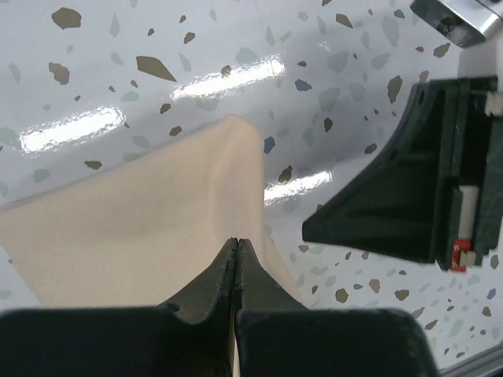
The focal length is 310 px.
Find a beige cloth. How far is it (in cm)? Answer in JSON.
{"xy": [124, 236], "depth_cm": 26.4}
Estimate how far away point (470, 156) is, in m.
0.152
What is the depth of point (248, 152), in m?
0.270
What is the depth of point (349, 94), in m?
0.280
